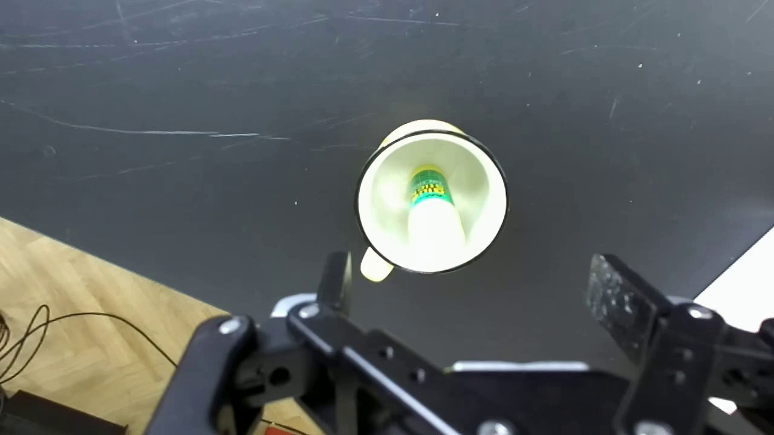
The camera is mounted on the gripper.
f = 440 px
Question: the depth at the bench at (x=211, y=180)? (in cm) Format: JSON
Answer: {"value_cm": 36.7}

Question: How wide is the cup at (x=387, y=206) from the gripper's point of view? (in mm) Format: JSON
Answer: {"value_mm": 94}

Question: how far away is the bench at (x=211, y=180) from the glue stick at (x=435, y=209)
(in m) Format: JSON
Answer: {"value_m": 0.204}

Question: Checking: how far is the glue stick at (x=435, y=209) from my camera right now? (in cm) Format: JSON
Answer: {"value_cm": 26.3}

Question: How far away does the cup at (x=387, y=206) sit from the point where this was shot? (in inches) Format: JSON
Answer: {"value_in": 11.7}

